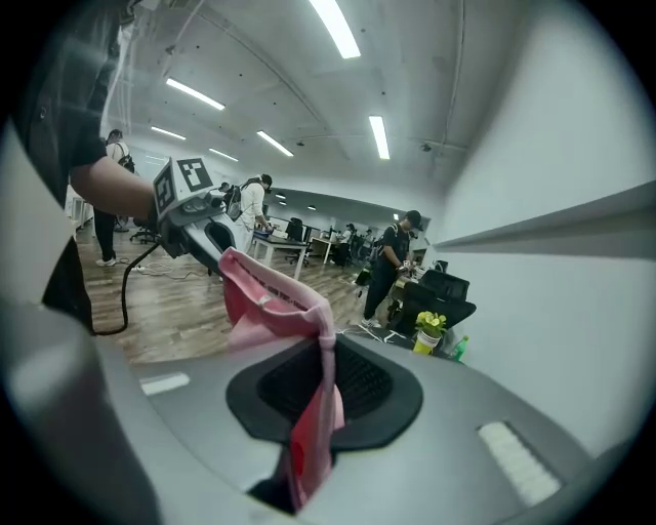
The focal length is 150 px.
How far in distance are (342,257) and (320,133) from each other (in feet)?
11.991

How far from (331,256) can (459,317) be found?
14.628ft

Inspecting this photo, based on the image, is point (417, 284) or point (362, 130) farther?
point (362, 130)

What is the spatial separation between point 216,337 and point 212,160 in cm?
616.0

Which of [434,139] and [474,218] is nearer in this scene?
[474,218]

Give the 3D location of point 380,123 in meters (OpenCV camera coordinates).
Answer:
(0.715, -1.982, 1.802)

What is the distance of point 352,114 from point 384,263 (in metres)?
2.888

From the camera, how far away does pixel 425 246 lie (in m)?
3.881

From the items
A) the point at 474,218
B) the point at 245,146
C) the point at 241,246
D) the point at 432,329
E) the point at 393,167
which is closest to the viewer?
the point at 241,246

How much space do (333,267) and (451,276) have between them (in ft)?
13.499

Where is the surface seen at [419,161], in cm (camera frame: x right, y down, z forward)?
(194.9, -215.1, 285.5)

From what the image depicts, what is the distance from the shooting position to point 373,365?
6.8 centimetres

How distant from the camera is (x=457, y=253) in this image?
1.956 metres

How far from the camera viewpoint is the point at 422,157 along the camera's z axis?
2.677 m

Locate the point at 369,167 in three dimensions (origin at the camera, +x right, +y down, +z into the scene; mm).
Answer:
(1036, -2514, 3894)

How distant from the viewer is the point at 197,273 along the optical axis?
6.067 ft

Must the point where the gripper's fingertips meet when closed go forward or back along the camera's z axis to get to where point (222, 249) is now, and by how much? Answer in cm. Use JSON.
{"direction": "forward", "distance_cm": 11.9}

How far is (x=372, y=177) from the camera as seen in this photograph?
3904mm

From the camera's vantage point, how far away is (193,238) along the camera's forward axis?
0.168m

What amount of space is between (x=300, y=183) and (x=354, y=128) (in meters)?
2.533

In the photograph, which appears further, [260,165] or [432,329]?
[260,165]

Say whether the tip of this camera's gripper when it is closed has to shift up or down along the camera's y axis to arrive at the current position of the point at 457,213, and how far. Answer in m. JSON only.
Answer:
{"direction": "up", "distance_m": 0.744}

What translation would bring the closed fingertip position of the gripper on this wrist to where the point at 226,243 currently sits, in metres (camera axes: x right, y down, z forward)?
(-0.172, -0.077, 0.124)

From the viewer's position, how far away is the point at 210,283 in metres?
1.745

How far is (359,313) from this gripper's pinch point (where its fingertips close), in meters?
2.366

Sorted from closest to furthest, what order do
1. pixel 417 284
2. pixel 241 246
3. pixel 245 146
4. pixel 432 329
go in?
pixel 241 246, pixel 432 329, pixel 417 284, pixel 245 146

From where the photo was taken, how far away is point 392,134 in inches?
93.96
